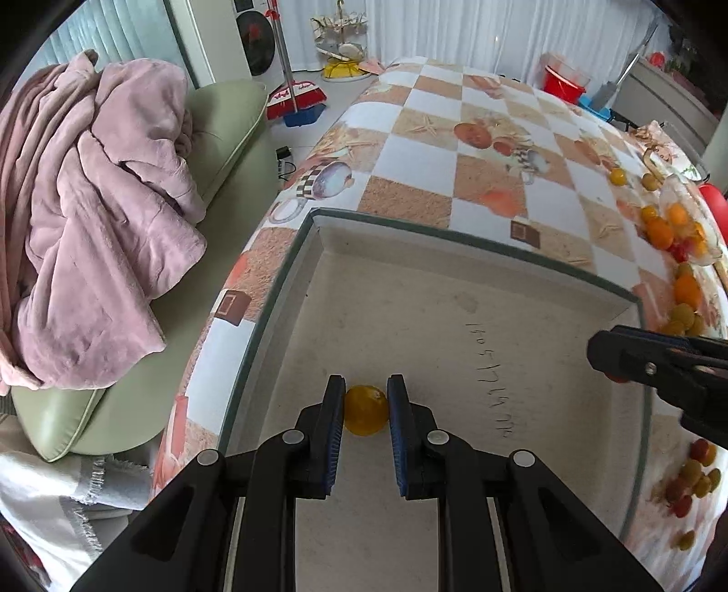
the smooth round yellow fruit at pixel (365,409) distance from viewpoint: 11.4cm
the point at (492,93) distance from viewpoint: 28.5cm
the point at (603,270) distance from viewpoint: 16.2cm
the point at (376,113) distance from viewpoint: 24.0cm
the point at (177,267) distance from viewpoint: 34.7cm
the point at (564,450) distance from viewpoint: 11.4cm
